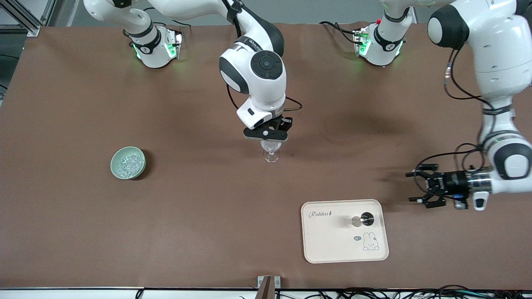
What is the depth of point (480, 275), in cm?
95.6
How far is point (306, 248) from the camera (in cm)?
99.5
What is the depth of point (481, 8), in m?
0.658
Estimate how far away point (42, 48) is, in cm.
135.5
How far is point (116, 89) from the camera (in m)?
1.265
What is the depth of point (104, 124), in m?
1.201
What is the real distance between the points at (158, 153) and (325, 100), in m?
0.751
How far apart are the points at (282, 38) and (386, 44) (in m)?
0.712
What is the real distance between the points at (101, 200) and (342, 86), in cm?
111.7
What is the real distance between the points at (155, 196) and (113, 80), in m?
0.609
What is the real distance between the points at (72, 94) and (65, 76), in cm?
11.3
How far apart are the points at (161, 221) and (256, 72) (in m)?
0.751
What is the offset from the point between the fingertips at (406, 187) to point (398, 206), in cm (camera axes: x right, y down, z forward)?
2.7, 8.8, 10.9
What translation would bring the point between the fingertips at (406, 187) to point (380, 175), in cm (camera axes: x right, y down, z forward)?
-2.6, -2.8, 15.3
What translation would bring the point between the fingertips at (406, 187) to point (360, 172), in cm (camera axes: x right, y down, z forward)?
-10.0, -4.0, 15.9
